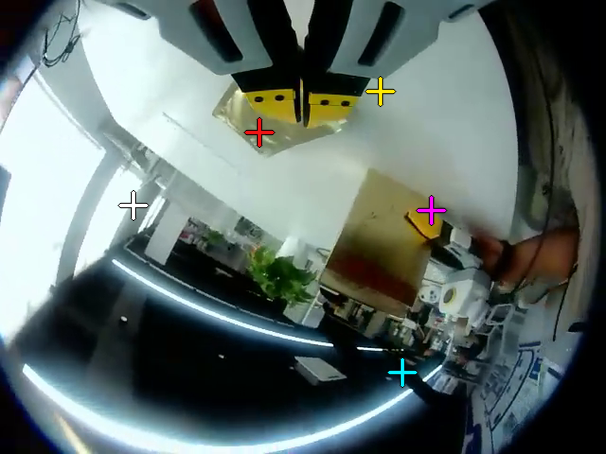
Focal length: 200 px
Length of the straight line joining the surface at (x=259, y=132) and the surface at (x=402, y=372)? 257.7 inches
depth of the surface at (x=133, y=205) 129.0 inches
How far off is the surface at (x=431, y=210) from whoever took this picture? 9.5 inches
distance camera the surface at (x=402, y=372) 153.2 inches
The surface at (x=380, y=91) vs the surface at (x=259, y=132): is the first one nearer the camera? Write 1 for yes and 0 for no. 1
